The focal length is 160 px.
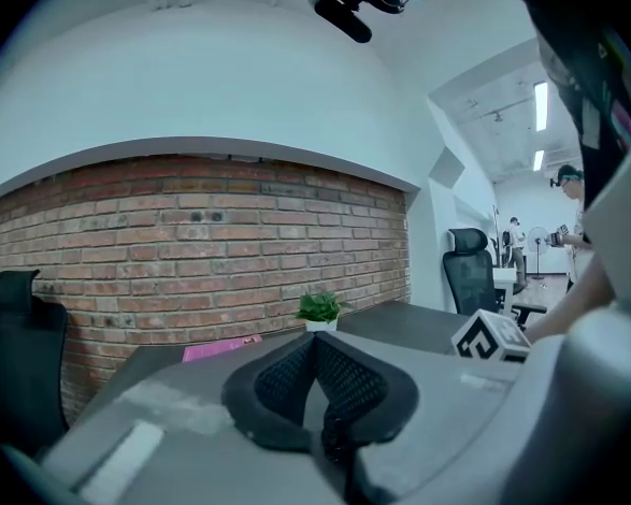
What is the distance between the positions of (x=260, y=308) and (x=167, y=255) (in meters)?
0.372

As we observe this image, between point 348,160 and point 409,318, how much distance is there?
69.2 centimetres

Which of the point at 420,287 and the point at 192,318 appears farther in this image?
the point at 420,287

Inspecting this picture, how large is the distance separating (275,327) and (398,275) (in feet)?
2.411

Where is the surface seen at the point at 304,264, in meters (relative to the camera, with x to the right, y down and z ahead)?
(-0.042, 0.049, 0.637)

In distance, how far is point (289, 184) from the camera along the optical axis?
614 millimetres

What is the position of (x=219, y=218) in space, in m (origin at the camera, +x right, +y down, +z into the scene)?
(-0.327, -0.115, 0.496)

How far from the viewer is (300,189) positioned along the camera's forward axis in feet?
2.085

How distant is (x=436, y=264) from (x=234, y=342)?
3.419 feet

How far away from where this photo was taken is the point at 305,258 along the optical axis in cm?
64.1

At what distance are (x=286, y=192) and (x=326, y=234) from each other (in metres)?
0.239

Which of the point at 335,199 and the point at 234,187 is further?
the point at 335,199

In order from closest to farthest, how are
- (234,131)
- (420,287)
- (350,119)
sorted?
(234,131)
(350,119)
(420,287)

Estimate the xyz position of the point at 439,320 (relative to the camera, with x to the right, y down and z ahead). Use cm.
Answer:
(49.6, 27.5, 54.1)

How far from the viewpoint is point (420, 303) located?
911 millimetres

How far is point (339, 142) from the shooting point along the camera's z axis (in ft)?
1.856

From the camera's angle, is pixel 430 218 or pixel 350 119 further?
pixel 430 218

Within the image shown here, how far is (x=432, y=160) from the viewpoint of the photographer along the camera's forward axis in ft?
2.475

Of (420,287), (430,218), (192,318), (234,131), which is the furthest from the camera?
(420,287)

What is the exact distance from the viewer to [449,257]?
777 mm

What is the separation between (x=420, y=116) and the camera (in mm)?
730

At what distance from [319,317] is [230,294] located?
1.022 feet

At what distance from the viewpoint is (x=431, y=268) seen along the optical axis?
0.848 m
